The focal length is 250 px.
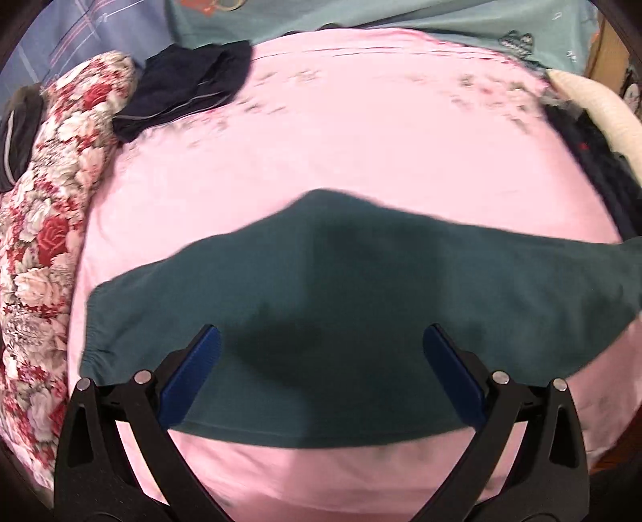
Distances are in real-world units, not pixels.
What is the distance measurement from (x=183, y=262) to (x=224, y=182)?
10.1 cm

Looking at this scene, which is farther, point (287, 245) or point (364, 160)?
point (364, 160)

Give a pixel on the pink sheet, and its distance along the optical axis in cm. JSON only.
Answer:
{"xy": [341, 153], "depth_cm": 24.0}

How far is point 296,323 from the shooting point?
16.9 centimetres

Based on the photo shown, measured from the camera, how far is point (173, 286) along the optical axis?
18.6 cm

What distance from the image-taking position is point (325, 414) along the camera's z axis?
143 millimetres

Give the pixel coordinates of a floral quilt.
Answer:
(44,209)

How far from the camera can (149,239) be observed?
0.738 feet

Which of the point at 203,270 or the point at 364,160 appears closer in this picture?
the point at 203,270

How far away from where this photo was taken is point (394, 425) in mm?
134

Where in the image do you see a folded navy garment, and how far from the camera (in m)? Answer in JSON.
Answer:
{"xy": [184, 88], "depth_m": 0.288}

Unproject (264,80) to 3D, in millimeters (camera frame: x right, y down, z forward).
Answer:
(-92, -288, 322)

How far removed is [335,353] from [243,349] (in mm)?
67

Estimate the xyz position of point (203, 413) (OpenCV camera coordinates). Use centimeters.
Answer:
(-9.1, 12.1, 14.7)

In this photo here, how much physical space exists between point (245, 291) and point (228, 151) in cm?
18.0

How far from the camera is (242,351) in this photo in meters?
0.165

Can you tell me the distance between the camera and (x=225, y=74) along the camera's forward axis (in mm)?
314

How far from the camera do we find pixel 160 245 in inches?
8.64

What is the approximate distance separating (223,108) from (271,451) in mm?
417

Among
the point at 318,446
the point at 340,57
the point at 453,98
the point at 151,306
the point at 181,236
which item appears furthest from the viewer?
the point at 340,57
